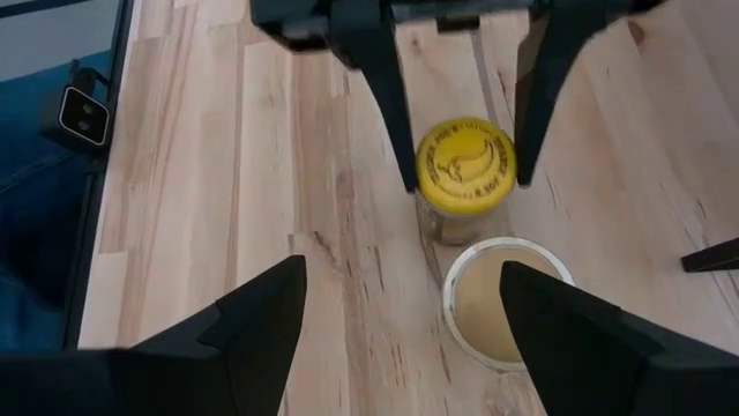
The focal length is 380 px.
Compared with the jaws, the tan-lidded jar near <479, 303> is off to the right.
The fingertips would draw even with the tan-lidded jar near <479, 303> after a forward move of 5 centimeters.
